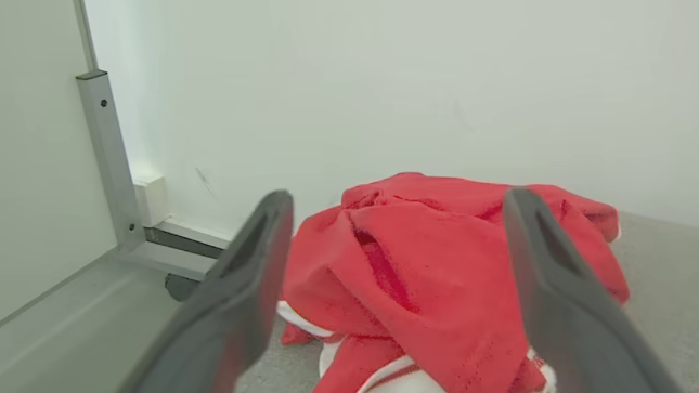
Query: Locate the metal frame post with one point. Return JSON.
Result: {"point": [107, 145]}
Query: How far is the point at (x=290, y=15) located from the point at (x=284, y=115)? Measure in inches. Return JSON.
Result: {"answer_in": 6}
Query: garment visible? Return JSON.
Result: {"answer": true}
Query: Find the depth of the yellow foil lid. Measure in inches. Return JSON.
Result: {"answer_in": null}
